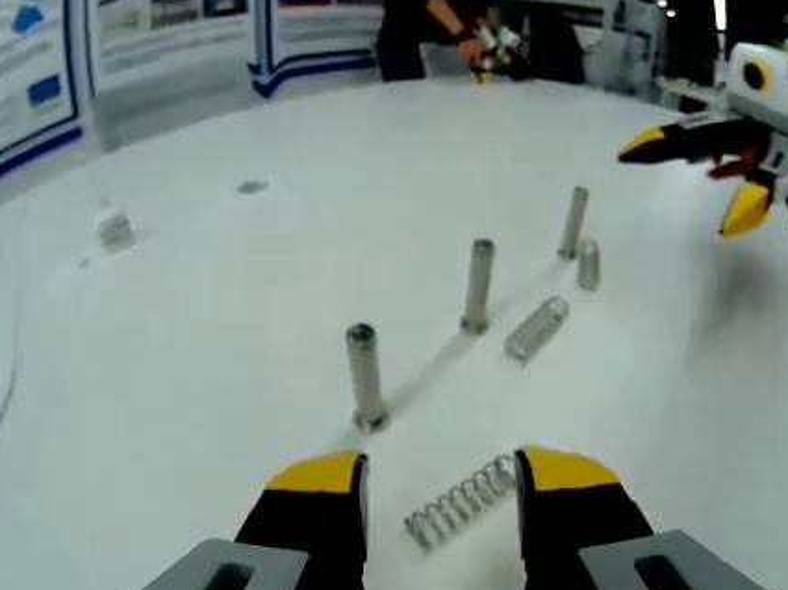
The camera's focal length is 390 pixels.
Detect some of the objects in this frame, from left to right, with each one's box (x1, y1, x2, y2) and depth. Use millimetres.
small white plastic object: [95, 204, 135, 254], 278 mm
metal spring: [404, 455, 515, 551], 136 mm
metal bolt: [460, 239, 495, 336], 229 mm
metal spring: [504, 297, 569, 364], 231 mm

